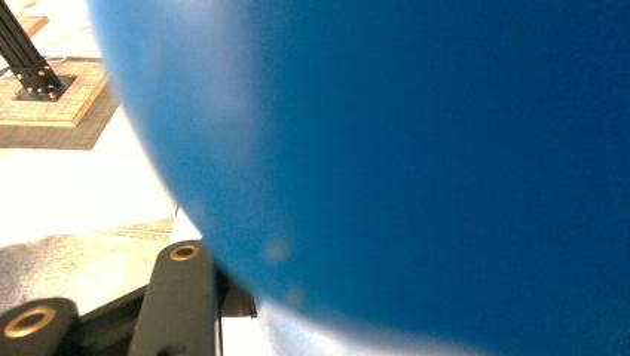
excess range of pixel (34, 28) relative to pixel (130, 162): 47.0 cm
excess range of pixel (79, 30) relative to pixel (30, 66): 47.8 cm
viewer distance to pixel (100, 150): 110.8 cm
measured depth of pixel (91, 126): 117.5 cm
